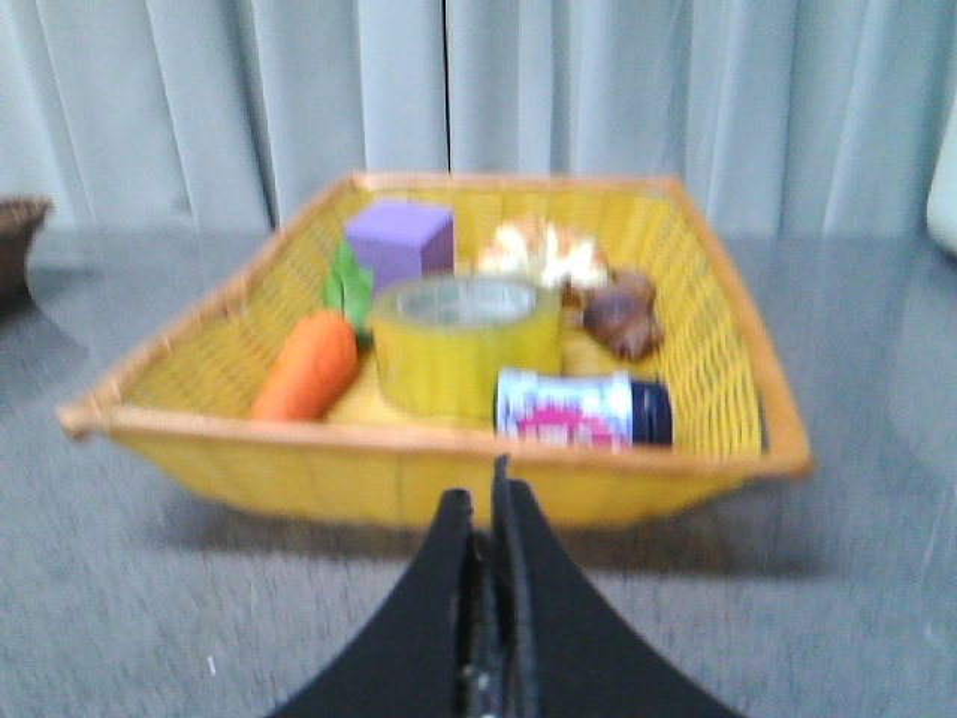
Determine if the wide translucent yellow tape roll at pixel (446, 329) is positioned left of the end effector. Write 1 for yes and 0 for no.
1
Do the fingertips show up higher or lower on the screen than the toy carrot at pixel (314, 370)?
Lower
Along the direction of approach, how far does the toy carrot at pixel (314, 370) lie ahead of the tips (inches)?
11 in
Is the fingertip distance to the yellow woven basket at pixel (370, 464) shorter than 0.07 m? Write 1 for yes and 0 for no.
0
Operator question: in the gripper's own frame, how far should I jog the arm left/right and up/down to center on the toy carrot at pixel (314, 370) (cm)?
Left: 9 cm; down: 9 cm
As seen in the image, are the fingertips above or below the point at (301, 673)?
Above
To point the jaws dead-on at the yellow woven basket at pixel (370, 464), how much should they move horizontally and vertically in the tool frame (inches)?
Left: 2 in; down: 3 in
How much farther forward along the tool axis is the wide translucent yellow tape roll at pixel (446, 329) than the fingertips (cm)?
27 cm
